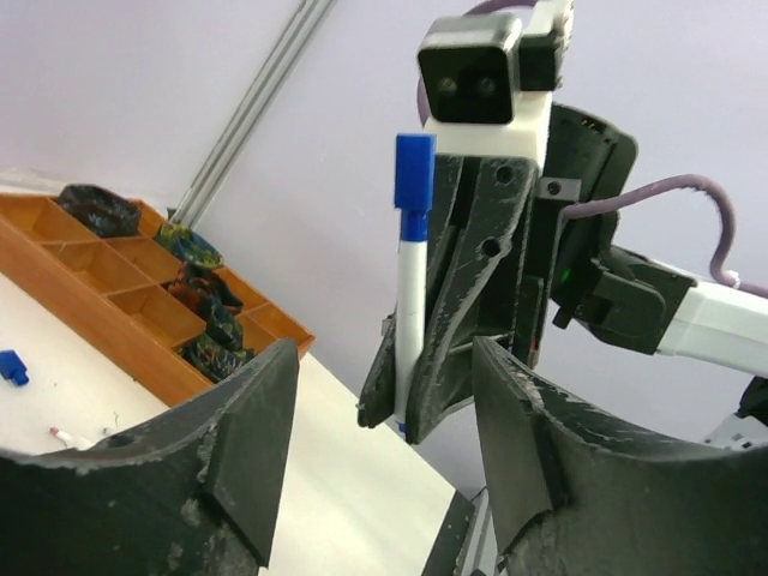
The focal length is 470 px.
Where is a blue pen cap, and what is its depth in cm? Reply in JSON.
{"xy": [414, 149], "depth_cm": 13.7}
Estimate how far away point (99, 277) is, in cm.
55.0
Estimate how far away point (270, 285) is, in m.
0.859
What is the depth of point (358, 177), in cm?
80.7
